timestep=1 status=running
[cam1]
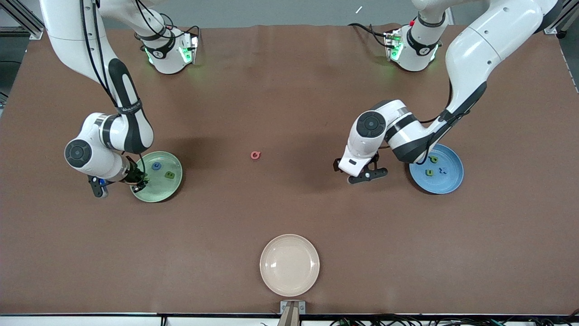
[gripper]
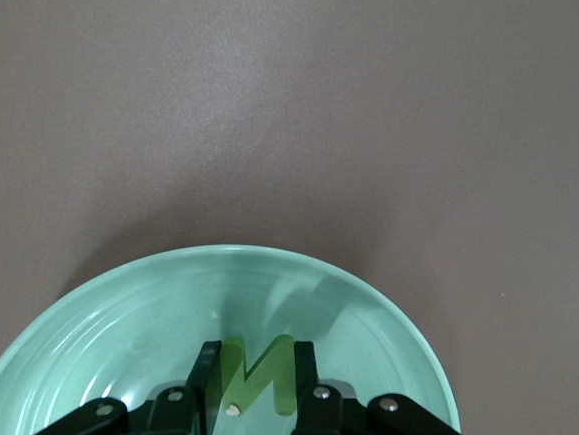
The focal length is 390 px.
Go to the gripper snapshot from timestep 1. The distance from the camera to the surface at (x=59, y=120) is 15.2 centimetres.
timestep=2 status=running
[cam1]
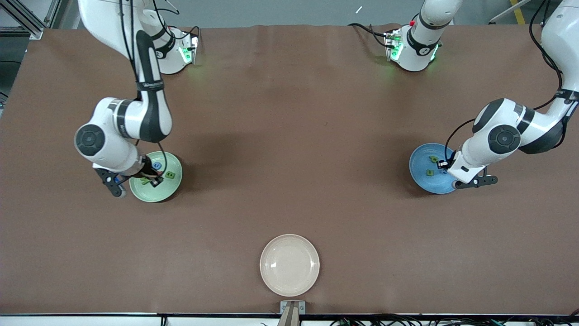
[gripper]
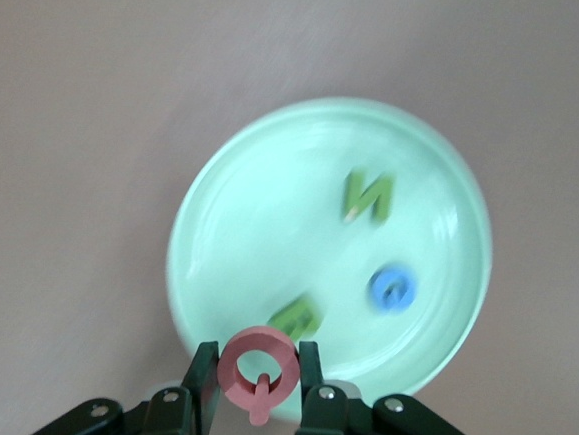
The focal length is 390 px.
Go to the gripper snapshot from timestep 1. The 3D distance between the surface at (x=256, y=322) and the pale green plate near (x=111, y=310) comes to 6.0 centimetres.
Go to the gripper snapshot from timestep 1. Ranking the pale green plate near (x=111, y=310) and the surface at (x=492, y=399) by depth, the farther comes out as the surface at (x=492, y=399).
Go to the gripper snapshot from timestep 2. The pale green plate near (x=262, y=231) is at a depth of 25.2 centimetres.
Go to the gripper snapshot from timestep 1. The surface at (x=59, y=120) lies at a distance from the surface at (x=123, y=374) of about 10.9 centimetres.
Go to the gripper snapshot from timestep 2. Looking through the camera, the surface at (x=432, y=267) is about 26.5 centimetres away.
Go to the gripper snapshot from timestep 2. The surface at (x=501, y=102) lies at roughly 25.9 centimetres from the camera.
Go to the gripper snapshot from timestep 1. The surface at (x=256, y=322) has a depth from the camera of 16.8 centimetres.
